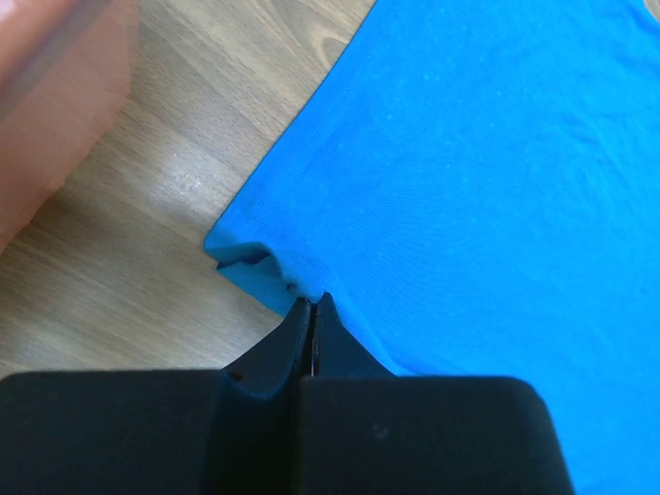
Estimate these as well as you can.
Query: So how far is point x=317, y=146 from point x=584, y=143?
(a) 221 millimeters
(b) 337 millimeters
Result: (a)
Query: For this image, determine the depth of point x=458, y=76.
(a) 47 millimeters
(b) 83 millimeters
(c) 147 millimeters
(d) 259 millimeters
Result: (d)
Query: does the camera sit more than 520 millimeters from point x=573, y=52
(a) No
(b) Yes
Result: (a)
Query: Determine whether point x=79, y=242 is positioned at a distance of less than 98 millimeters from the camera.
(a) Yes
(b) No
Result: (b)
